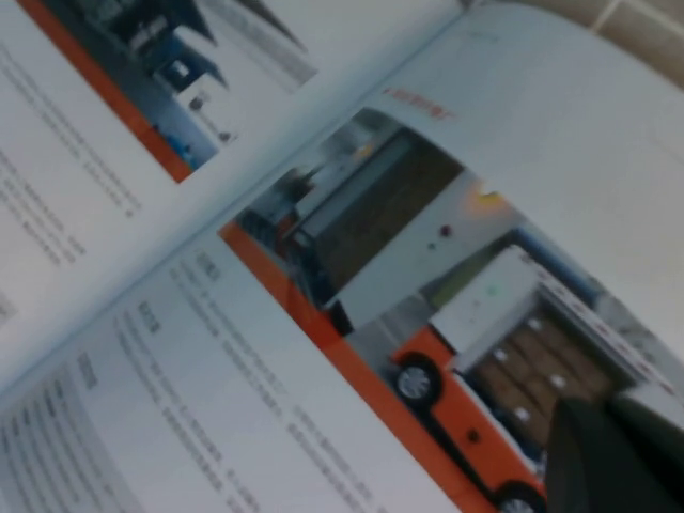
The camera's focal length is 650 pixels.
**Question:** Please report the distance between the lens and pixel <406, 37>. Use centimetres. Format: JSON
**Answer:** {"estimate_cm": 29}

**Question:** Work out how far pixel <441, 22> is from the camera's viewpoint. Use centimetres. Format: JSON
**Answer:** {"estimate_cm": 29}

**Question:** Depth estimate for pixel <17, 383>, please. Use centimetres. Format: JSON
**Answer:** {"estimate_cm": 26}

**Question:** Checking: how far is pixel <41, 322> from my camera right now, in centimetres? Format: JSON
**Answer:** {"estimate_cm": 27}

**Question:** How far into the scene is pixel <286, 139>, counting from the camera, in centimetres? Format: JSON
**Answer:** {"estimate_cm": 28}

